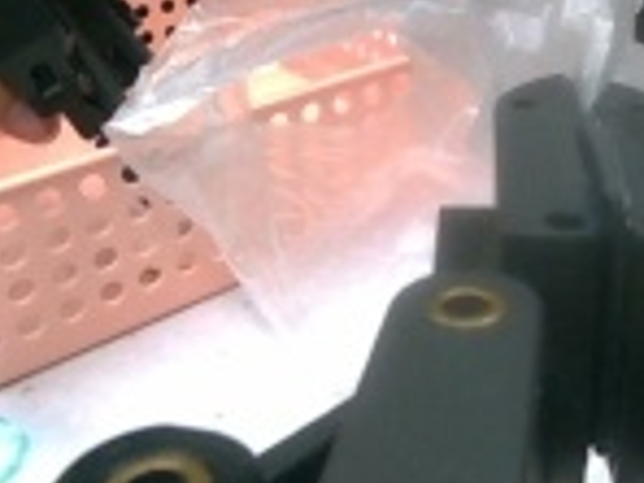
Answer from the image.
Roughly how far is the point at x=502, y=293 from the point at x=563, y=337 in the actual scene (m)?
0.011 meters
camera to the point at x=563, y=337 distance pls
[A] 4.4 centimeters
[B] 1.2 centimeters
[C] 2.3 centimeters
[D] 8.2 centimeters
[D]
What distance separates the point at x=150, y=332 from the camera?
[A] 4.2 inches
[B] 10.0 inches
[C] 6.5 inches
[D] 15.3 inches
[D]
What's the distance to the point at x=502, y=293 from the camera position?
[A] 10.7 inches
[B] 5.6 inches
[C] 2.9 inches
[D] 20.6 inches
[C]
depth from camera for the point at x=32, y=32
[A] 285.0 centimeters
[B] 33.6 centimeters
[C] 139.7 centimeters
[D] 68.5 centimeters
[B]
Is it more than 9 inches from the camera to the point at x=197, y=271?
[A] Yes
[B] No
[A]
